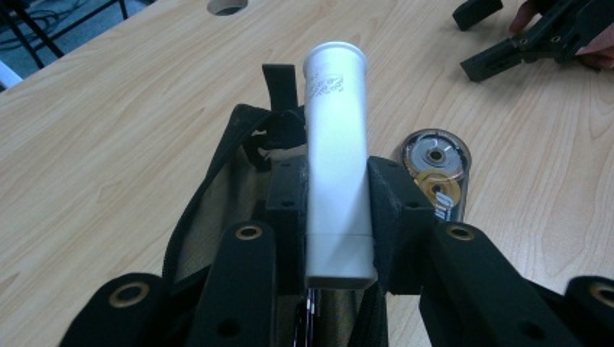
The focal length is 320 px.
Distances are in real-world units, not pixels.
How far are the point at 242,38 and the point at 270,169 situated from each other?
0.176m

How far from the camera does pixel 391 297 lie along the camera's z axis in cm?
18.6

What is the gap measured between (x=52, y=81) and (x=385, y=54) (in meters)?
0.336

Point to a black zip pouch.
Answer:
[217,188]

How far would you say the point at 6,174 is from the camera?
0.254 meters

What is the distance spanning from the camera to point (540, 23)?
0.232m

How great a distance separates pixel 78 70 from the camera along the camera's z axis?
324 mm

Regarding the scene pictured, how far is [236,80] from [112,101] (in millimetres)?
119

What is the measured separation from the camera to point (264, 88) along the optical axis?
29.1 centimetres

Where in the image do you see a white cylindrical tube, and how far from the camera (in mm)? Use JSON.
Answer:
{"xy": [333, 155], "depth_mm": 107}

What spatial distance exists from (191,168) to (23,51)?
65.17 inches

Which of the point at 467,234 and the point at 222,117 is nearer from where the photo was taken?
the point at 467,234

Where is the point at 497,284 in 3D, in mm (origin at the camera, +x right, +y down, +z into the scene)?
(35, 20, 57)

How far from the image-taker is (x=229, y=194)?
0.756ft

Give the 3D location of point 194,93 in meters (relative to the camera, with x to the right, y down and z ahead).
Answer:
(-0.105, -0.076, 0.293)

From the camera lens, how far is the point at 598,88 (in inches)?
10.56

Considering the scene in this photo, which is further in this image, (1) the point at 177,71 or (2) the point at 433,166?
(1) the point at 177,71

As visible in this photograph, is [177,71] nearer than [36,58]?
Yes

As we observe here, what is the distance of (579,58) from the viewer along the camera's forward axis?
0.286 m
